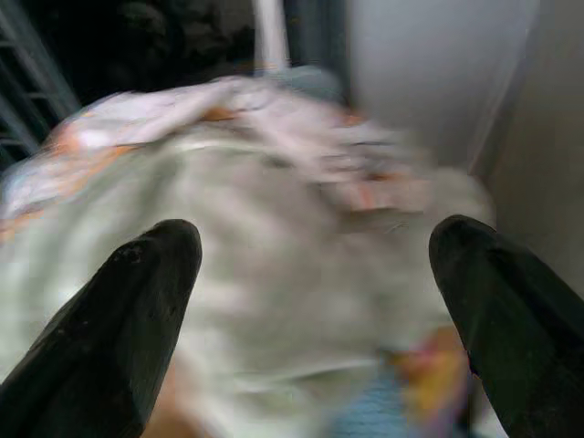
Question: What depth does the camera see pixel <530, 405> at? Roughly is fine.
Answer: 3 inches from the camera.

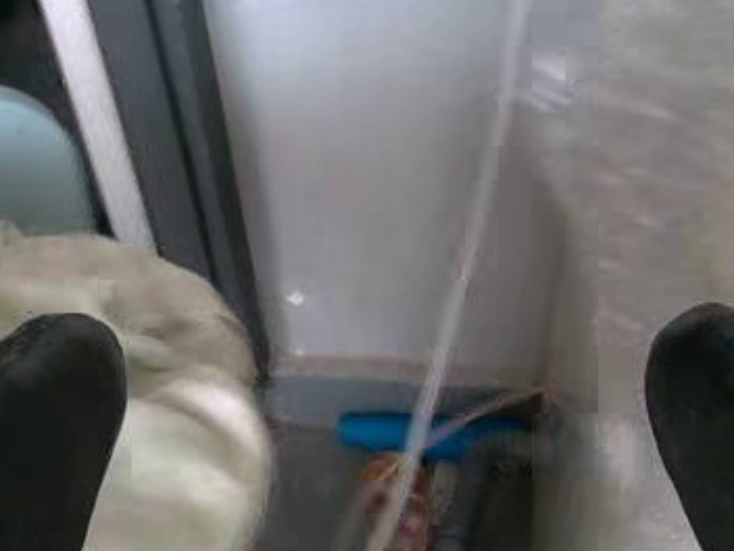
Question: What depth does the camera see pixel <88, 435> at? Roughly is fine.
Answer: 4 inches from the camera.

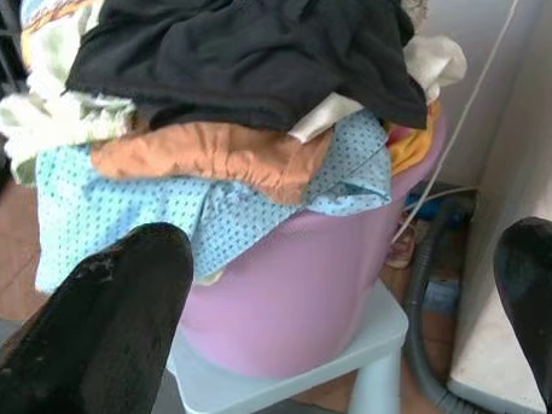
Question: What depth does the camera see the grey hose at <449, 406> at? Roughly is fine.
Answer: 33 inches from the camera.

